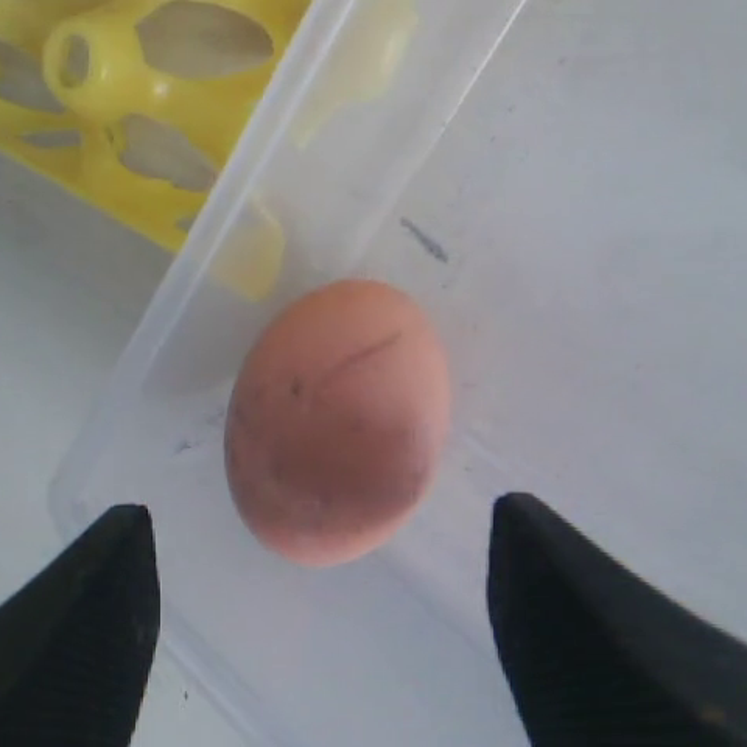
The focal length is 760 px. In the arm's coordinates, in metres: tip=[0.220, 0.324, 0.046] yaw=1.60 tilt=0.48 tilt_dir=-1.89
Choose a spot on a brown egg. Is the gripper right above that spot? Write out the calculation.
Brown egg: at (338, 419)
Spot straight below the gripper: (372, 506)
Offset right in the picture ≈ -0.007 m
Offset up in the picture ≈ 0.015 m
Picture right, in the arm's axes = (cos(yaw), sin(yaw)) = (cos(1.60), sin(1.60)) = (-0.029, 1.000)
Picture up, in the arm's axes = (-sin(yaw), cos(yaw)) = (-1.000, -0.029)
Move = offset right × picture right + offset up × picture up = -0.007 × (-0.029, 1.000) + 0.015 × (-1.000, -0.029) = (-0.015, -0.007) m
Target = tip + move = (0.220, 0.324) + (-0.015, -0.007) = (0.205, 0.317) m
Distance to move = √((-0.015)² + (-0.007)²) = 0.017 m
Lined up (within 0.02 m)? 0.017 < 0.02, so yes
